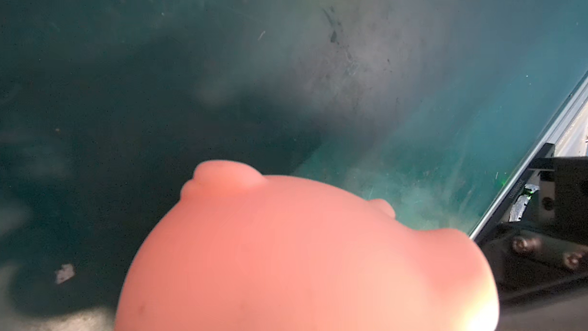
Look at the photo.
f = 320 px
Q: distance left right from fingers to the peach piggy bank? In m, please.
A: 0.005 to the right
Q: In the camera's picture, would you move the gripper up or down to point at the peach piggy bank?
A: up
